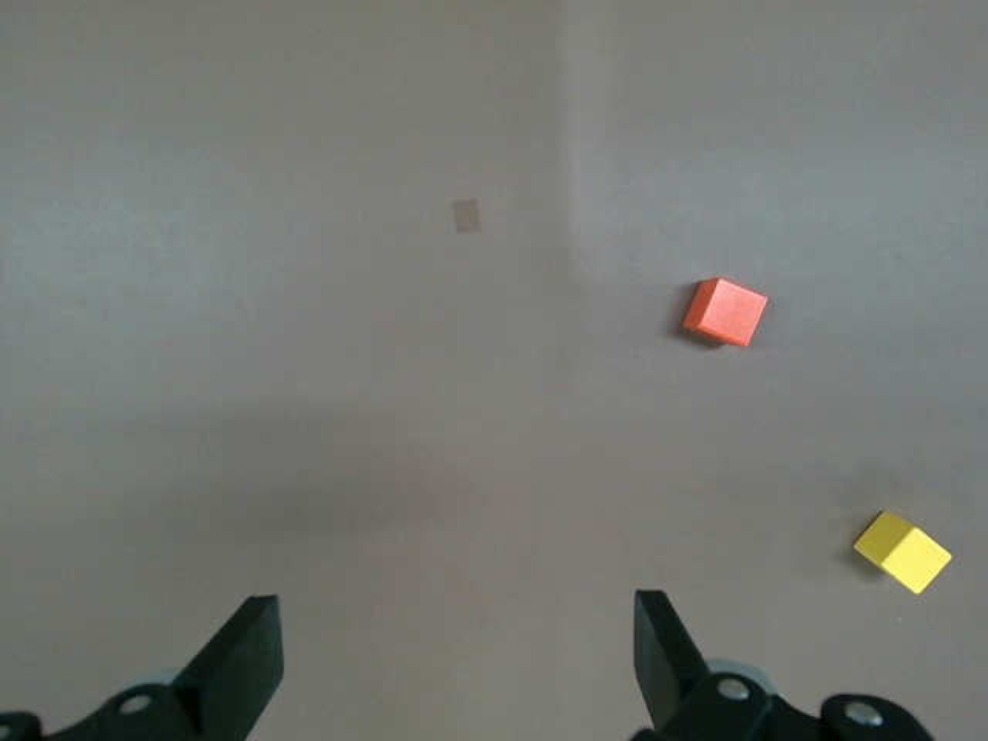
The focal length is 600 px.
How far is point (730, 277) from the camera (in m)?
0.58
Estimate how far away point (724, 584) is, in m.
0.62
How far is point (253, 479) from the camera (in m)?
0.60
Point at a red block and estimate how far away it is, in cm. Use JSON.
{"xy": [726, 309], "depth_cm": 54.1}
